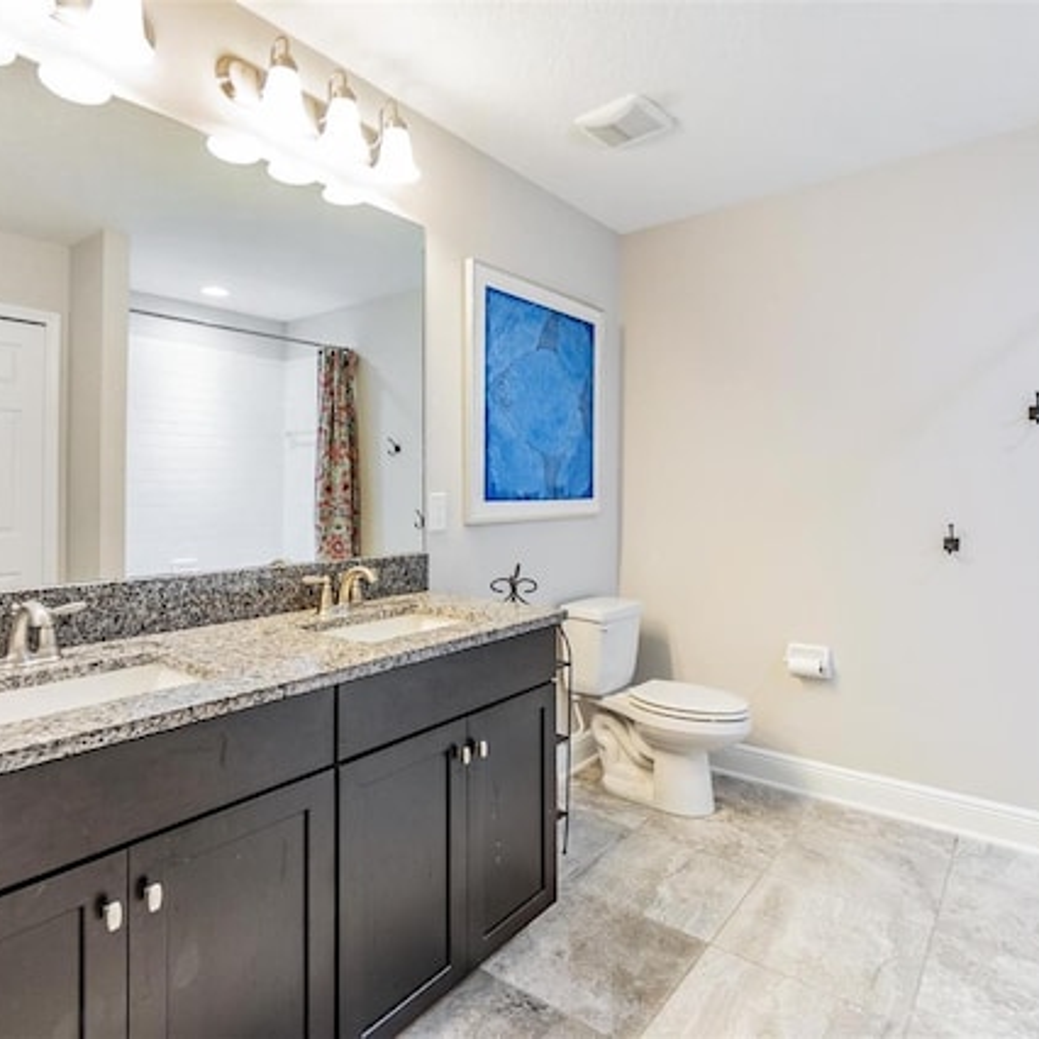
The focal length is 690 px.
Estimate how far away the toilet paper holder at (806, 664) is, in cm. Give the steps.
Edges: (784, 661), (832, 661)
Real size ≈ 18.2 cm
Size in the image = 832 − 784 = 48 px
Depth = focal length × real size ÷ size in the image = 690 × 18.2 ÷ 48 = 261.6 cm
